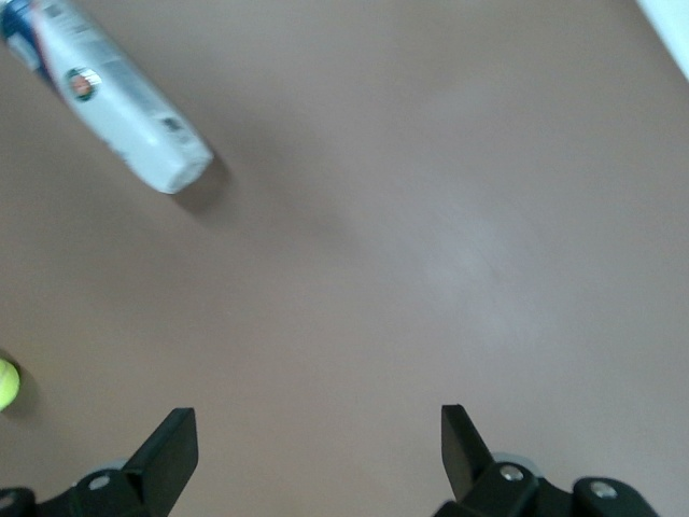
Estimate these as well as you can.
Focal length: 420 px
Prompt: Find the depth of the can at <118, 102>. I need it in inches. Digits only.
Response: 15

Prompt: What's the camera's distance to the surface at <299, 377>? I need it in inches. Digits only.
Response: 20

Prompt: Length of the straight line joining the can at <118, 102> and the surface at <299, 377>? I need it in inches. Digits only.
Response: 14

